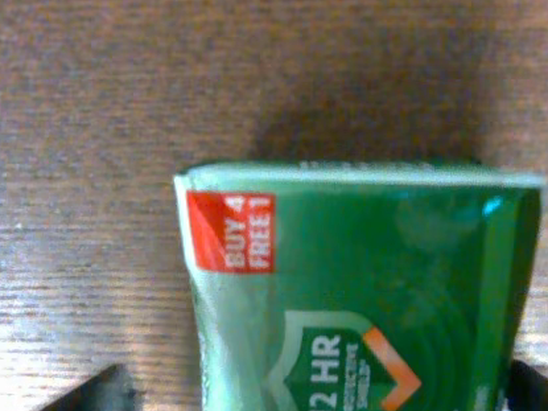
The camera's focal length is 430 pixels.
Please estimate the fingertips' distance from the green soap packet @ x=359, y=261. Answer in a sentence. The gap between the jaw tips and the green soap packet @ x=359, y=261 is about 47 millimeters.
